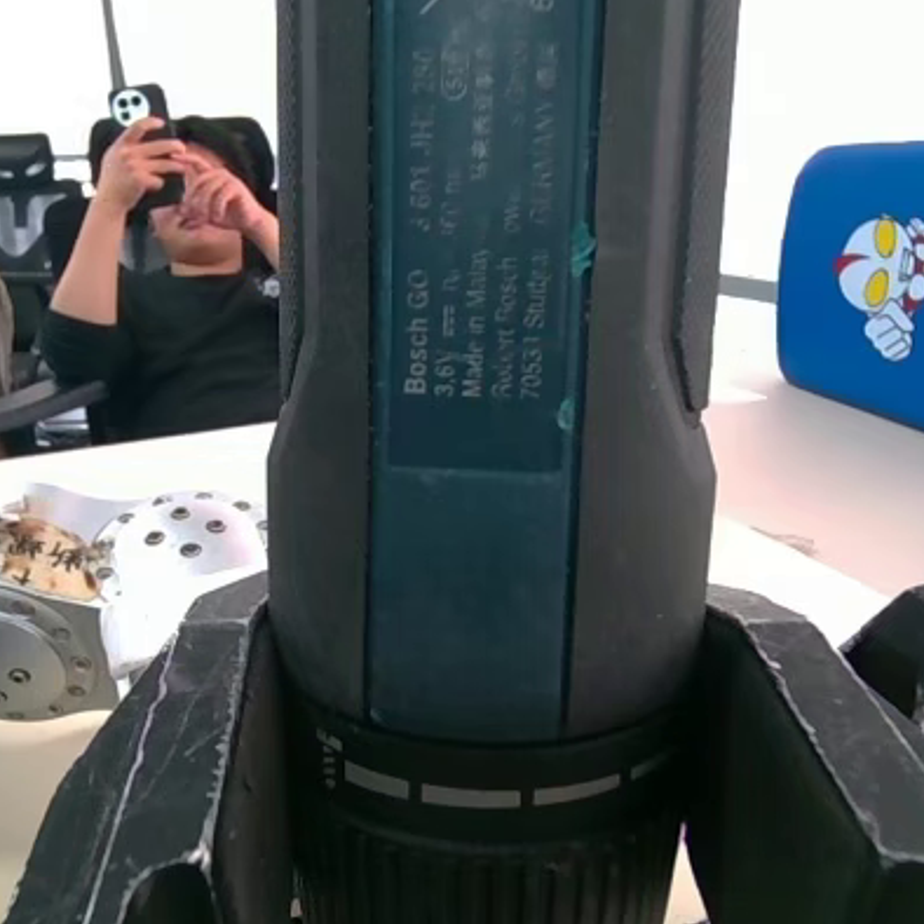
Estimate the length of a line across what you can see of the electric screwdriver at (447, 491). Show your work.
Actual size: about 3.4 cm
Opposite edges: (270, 489), (713, 495)
Apparent size = sqrt((713 - 270)^2 + (495 - 489)^2) = 443 px
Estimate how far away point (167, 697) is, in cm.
6.7
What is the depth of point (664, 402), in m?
0.065
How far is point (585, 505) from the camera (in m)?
0.064
